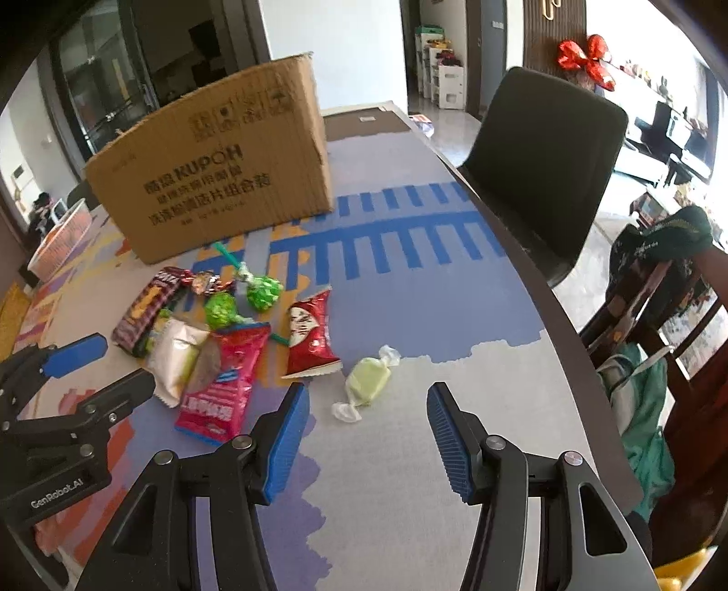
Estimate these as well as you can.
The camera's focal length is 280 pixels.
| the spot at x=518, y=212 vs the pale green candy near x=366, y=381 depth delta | 17 in |
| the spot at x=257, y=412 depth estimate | 6 in |
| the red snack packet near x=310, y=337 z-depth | 6 in |
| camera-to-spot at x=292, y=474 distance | 5 in |
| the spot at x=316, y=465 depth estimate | 5 in |
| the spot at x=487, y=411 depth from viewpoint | 5 in |
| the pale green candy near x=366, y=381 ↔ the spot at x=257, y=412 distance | 3 in |
